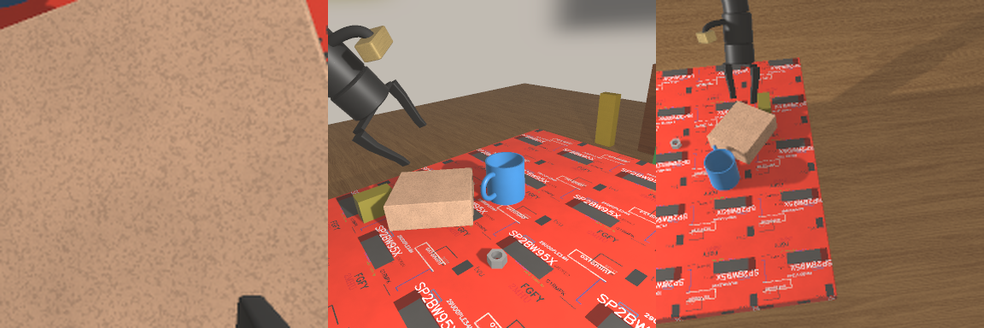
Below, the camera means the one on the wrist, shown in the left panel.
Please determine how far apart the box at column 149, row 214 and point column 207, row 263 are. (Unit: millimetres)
20 millimetres
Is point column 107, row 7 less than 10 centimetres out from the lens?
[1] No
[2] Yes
1
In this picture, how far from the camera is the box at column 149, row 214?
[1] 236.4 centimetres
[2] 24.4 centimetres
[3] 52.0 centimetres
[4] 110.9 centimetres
2
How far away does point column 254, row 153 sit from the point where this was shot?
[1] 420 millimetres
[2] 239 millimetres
2
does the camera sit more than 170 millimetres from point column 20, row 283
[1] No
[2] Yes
2
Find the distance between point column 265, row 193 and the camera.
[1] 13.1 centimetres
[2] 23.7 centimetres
2
